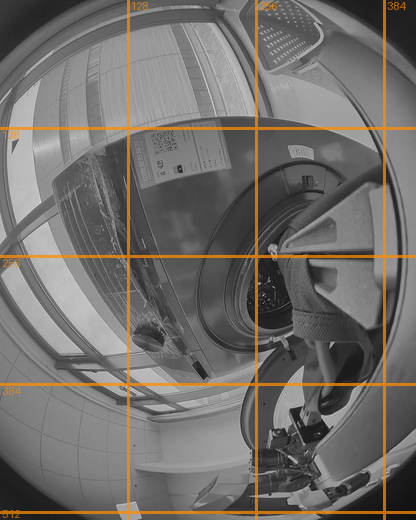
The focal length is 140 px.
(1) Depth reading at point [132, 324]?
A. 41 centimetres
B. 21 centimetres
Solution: B
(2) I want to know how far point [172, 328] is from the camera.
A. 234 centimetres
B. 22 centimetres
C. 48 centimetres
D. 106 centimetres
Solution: B
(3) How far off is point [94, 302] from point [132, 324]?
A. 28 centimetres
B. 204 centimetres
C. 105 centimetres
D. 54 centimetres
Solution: C
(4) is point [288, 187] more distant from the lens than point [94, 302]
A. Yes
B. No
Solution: B
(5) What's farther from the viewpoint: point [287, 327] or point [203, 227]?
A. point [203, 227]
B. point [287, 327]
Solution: B
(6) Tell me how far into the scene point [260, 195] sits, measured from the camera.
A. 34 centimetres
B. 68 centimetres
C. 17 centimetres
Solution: C
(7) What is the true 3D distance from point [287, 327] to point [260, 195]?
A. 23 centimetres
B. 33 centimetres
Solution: B
